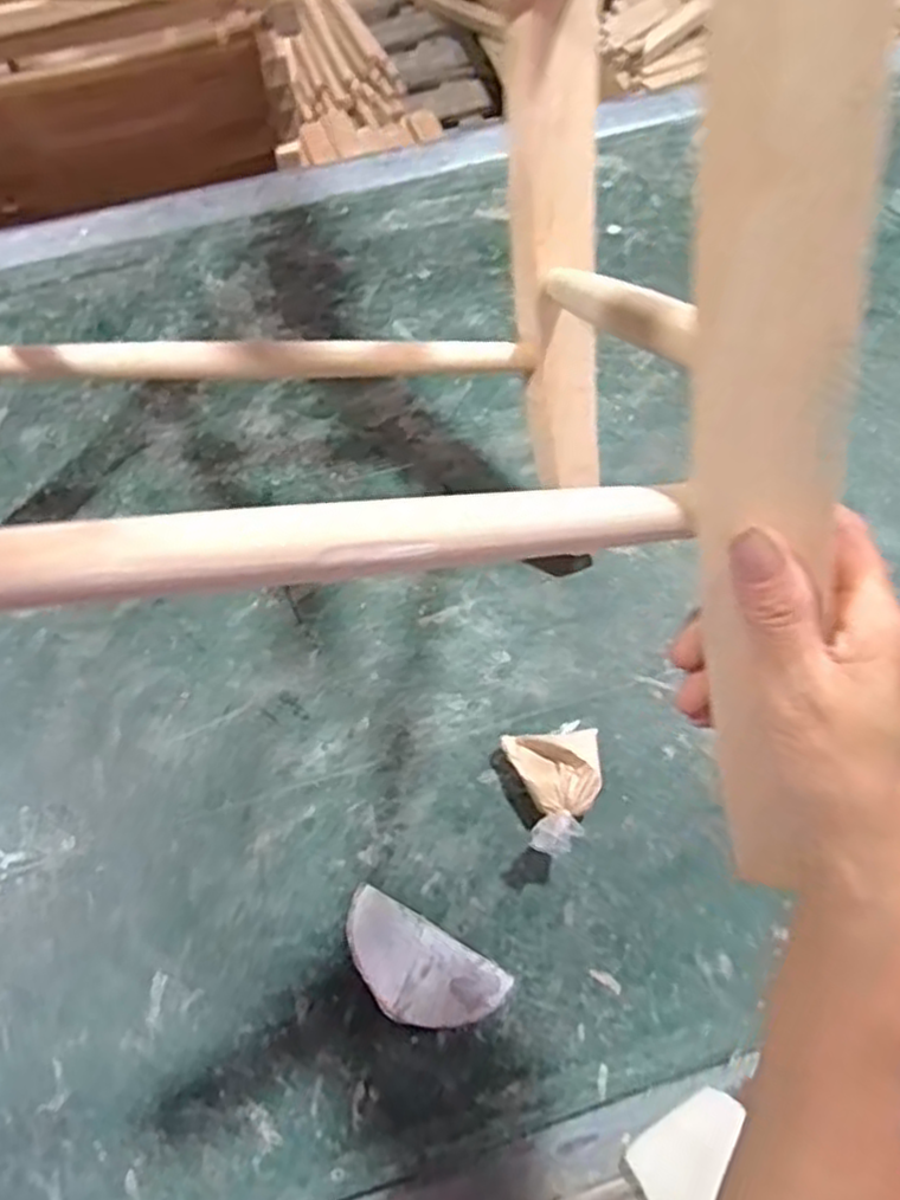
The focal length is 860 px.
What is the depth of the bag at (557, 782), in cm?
58.4
